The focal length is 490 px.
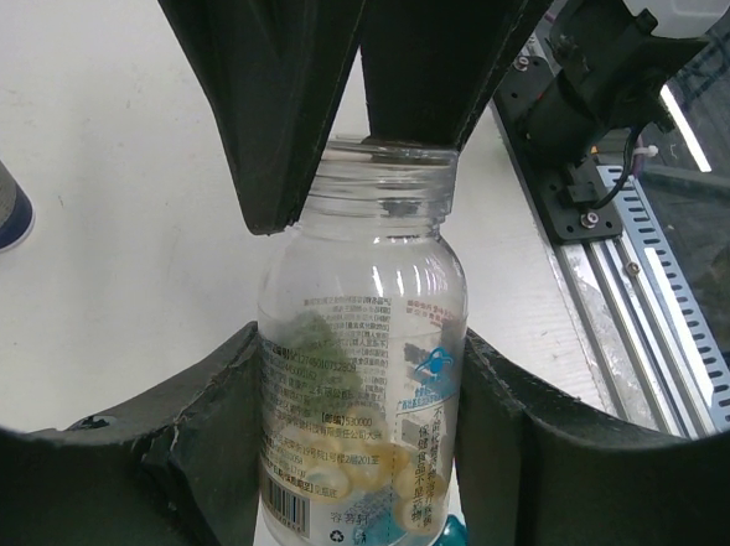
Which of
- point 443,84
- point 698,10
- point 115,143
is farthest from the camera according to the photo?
point 115,143

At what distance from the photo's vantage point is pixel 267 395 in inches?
4.37

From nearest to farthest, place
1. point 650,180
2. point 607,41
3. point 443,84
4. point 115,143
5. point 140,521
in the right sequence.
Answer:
point 140,521 → point 443,84 → point 607,41 → point 115,143 → point 650,180

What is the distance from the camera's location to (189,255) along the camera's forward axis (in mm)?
319

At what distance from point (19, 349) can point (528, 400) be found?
11.63 inches

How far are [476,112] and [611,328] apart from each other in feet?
1.049

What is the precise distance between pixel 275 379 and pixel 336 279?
0.028m

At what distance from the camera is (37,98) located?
1.112 ft

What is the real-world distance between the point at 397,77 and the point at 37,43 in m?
0.366

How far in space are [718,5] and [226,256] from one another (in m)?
0.330

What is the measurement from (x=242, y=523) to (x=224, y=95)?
0.092 meters

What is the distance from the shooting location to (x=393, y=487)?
0.342ft

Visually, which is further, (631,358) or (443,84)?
(631,358)

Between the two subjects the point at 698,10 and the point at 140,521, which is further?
the point at 698,10

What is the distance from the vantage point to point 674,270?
16.25 inches

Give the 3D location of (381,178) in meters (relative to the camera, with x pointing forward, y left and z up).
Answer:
(0.095, -0.003, 0.018)

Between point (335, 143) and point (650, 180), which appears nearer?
point (335, 143)

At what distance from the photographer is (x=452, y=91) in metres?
0.114

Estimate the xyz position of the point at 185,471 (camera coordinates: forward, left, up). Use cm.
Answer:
(7.3, 2.7, -3.0)

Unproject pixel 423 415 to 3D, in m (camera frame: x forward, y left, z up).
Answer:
(0.103, -0.012, -0.030)

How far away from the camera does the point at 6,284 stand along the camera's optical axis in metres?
0.286

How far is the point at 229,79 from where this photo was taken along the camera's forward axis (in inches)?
3.75

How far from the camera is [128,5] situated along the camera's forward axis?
0.390m
